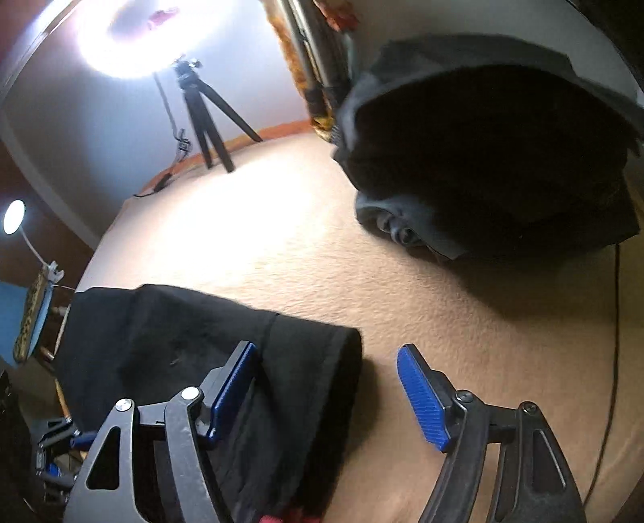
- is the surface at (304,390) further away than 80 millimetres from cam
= Yes
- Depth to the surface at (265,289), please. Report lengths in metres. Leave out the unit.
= 0.192
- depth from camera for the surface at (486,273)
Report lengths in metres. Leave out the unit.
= 0.145
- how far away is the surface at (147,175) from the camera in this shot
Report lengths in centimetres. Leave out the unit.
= 56.3
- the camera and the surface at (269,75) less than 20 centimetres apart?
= No
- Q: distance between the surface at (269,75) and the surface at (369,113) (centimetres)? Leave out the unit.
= 35.8
